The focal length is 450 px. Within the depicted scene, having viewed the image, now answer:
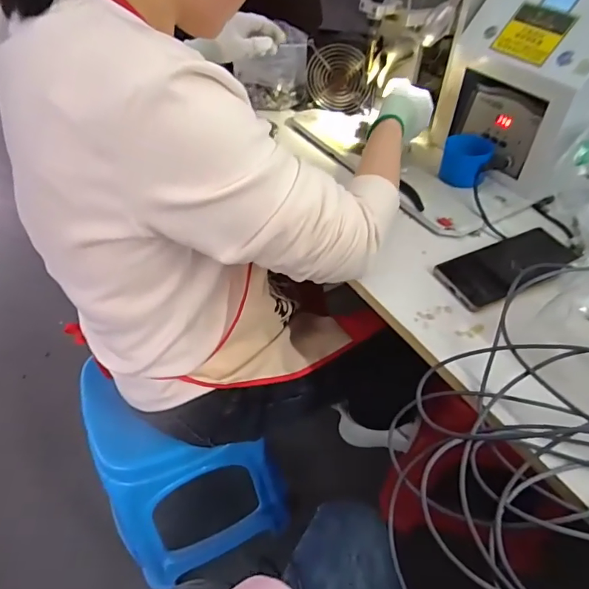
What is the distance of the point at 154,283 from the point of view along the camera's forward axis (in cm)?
47.9

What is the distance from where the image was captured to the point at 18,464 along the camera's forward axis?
4.453 feet

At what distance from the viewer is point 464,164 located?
2.036 feet

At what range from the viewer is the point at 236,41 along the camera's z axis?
0.692 metres

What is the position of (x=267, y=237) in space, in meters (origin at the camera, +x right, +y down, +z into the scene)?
(-0.024, -0.052, 0.410)

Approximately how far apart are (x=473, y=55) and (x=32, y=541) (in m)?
1.611

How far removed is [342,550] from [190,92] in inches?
19.01

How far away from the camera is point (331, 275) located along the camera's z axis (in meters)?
0.460

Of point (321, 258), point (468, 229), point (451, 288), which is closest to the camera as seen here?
point (321, 258)

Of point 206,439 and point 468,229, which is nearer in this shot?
point 468,229

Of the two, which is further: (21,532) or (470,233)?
(21,532)

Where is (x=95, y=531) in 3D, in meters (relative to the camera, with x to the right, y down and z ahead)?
(-0.592, 0.707, 1.349)

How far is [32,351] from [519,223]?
1.384 metres

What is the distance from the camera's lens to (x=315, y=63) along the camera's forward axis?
760mm

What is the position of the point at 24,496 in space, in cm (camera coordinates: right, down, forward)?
(-80.4, 60.0, 134.6)

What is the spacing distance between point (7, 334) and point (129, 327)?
1.114 m

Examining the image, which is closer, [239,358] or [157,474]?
[239,358]

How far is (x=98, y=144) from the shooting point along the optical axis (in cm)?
33.7

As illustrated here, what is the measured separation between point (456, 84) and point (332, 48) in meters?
0.222

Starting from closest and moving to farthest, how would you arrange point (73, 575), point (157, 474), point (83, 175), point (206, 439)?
1. point (83, 175)
2. point (206, 439)
3. point (157, 474)
4. point (73, 575)

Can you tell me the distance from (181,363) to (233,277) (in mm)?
124

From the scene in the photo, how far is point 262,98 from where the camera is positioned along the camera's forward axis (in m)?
0.823

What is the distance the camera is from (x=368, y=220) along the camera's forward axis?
44.5cm
